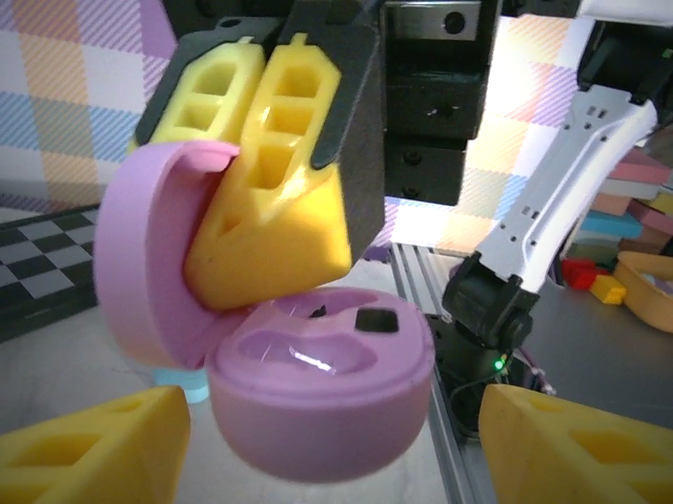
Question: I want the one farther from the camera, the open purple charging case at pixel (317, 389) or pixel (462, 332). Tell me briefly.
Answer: Pixel (462, 332) is further.

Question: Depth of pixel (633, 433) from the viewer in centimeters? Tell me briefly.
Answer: Roughly 6.6 centimetres from the viewpoint.

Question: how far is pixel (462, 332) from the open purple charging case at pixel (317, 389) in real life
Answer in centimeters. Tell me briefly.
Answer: The distance is about 42.4 centimetres.

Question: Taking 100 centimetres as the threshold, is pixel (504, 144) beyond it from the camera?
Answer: No

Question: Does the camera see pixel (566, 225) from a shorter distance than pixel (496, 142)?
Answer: Yes

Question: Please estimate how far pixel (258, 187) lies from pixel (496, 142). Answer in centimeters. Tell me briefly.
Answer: I'd say 68.2 centimetres.

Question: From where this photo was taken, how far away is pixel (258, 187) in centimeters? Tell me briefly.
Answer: Its depth is about 9.0 centimetres.

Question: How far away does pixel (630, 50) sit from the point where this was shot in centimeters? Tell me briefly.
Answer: 35.6 centimetres.

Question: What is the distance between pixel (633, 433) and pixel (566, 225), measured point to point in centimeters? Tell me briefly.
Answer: Just about 37.0 centimetres.

